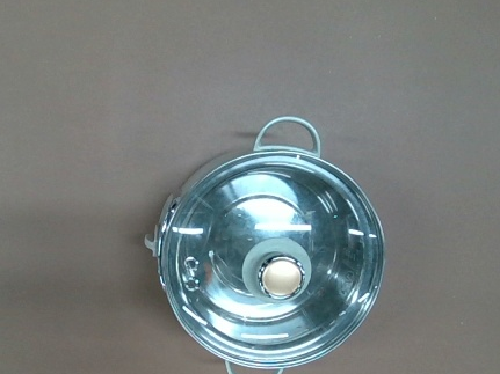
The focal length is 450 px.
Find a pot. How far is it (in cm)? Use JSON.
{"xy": [267, 246], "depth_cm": 44.7}
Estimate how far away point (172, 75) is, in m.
0.563
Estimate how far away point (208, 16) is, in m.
0.550
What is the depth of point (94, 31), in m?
0.551
